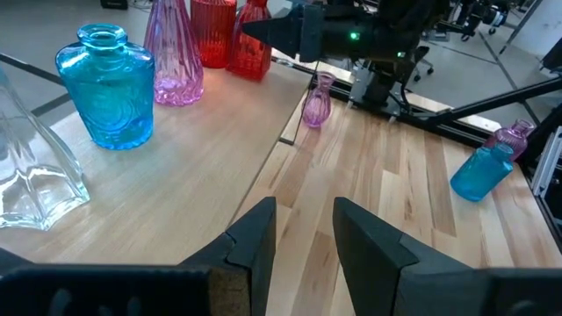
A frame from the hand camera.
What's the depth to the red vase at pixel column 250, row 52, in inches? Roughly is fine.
The red vase at pixel column 250, row 52 lies at roughly 15 inches from the camera.
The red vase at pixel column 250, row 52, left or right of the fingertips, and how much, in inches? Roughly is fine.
The lateral move that lines the hand up with the red vase at pixel column 250, row 52 is 2 inches to the left.
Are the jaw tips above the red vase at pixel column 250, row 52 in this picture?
No.
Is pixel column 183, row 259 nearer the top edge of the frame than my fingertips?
No.
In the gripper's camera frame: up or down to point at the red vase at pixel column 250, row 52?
As shown by the wrist cam, the gripper reaches the red vase at pixel column 250, row 52 in aim by moving up.
